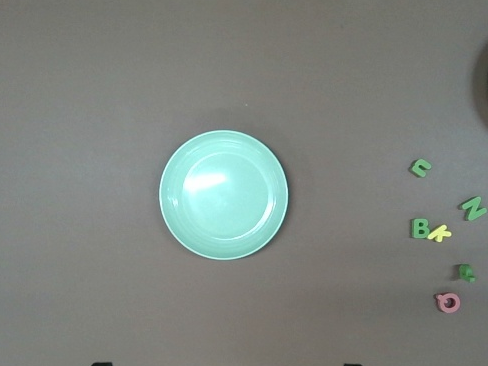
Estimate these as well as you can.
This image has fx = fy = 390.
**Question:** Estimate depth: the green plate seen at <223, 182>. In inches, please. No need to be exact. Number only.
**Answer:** 24

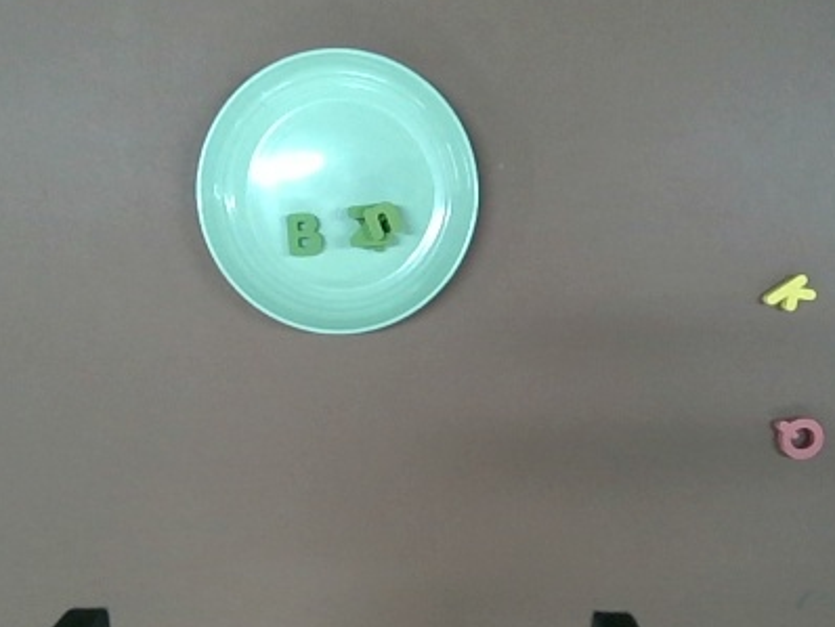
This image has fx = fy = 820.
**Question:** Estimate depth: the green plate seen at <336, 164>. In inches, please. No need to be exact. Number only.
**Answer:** 23

